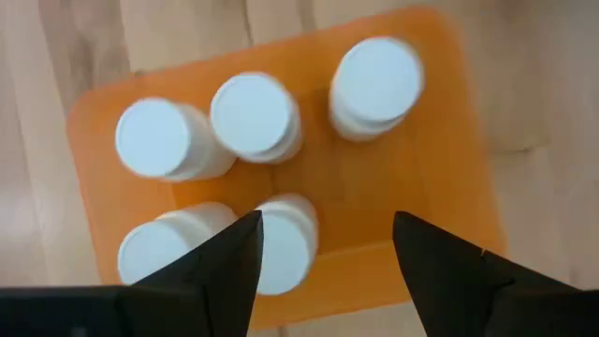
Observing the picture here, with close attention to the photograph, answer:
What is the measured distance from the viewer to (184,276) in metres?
0.061

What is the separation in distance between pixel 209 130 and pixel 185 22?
105 mm

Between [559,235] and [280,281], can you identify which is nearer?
[280,281]

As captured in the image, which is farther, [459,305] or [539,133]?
[539,133]

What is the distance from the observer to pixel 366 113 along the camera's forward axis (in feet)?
0.422

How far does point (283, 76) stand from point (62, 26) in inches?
6.40

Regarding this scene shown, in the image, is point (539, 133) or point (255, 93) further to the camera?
point (539, 133)

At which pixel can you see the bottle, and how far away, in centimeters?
[376, 79], 12.8 centimeters

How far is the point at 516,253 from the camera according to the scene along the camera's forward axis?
0.195 m

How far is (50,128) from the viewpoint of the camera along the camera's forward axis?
8.45 inches

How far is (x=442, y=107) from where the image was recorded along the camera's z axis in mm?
196

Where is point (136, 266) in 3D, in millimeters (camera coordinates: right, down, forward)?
(-75, 43, 136)

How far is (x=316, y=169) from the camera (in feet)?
0.664

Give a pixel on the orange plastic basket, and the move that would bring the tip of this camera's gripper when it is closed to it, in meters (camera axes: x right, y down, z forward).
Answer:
[440, 178], offset (0.080, -0.015, 0.088)

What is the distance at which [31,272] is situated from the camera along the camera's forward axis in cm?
21.8

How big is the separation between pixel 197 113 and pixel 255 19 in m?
0.093

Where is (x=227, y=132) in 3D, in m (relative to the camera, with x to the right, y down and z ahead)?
(-0.033, -0.017, 0.133)

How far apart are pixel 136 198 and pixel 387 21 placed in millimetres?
194

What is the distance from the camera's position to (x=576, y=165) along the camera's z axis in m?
0.192
